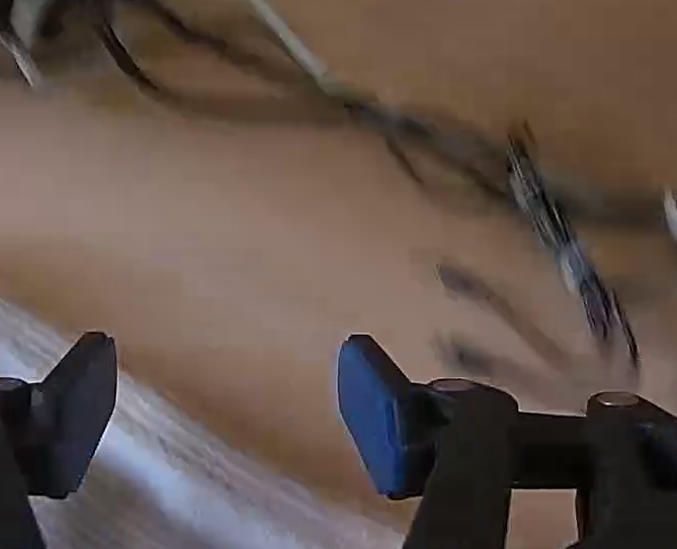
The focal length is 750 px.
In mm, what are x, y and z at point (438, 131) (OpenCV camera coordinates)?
(49, -68, 358)

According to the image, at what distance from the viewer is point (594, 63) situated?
32.6 cm

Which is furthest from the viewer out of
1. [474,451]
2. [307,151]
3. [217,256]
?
[307,151]

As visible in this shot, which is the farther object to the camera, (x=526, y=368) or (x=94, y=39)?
(x=94, y=39)

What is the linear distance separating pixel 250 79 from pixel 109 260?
13.4 centimetres

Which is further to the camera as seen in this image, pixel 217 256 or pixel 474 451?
pixel 217 256

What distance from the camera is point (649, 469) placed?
0.279 feet

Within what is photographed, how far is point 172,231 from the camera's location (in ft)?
0.993

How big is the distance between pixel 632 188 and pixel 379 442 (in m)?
0.294

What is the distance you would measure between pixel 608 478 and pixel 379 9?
30.0 centimetres

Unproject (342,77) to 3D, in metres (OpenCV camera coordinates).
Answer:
(0.003, -0.096, 0.362)

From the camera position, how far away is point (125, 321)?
268 millimetres

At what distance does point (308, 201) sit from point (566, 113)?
0.131 meters

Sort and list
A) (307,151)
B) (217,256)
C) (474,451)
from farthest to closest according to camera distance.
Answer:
1. (307,151)
2. (217,256)
3. (474,451)

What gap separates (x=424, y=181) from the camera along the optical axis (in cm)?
35.3

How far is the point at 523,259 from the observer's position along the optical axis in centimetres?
33.9

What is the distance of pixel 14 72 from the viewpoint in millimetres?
343

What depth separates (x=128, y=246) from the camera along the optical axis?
0.291m

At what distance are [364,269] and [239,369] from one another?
0.075 metres

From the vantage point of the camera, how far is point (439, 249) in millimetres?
331

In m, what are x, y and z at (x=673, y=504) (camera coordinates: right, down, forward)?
(0.035, 0.024, 0.070)

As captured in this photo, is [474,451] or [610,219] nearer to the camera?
[474,451]

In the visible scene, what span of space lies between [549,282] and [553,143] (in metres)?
0.071
